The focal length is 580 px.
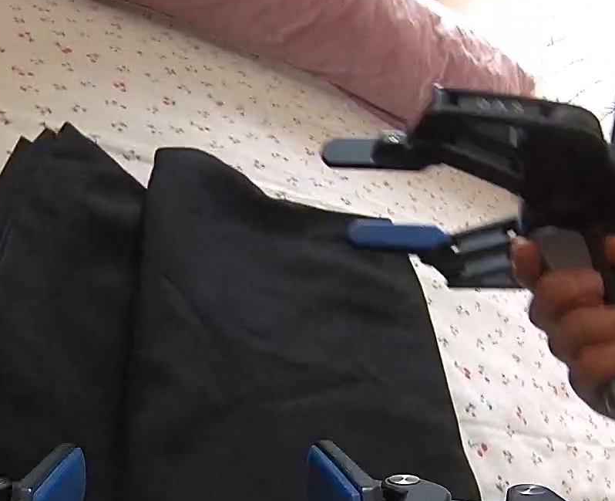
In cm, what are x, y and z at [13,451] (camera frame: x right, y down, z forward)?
(-9.4, 6.4, 15.9)

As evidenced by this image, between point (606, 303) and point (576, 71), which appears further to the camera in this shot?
point (576, 71)

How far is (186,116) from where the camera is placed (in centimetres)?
45.0

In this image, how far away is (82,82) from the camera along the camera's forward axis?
0.40 metres

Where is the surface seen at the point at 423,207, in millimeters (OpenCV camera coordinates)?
(119, -45, 580)

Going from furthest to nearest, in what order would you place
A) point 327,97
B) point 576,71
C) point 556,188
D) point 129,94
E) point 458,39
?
point 576,71 > point 458,39 > point 327,97 > point 129,94 > point 556,188

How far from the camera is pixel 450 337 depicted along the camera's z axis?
0.40 metres

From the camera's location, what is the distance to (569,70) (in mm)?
1685

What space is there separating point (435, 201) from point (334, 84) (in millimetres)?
264

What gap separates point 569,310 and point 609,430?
1.013 ft

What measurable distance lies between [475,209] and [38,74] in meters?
0.53

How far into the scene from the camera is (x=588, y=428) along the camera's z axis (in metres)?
0.43

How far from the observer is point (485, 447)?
31.7cm

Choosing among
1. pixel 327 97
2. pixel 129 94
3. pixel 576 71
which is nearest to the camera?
pixel 129 94

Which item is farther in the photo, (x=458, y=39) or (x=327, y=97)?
(x=458, y=39)

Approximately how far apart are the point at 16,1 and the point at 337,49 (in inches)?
16.44

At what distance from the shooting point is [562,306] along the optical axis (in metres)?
0.23

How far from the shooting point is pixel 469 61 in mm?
874

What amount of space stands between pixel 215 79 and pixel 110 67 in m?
0.13

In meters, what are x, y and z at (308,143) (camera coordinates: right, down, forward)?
(0.003, -0.103, 0.554)

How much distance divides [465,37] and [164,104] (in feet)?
2.06

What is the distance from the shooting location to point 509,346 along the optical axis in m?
0.45

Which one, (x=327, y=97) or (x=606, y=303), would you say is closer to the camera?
(x=606, y=303)
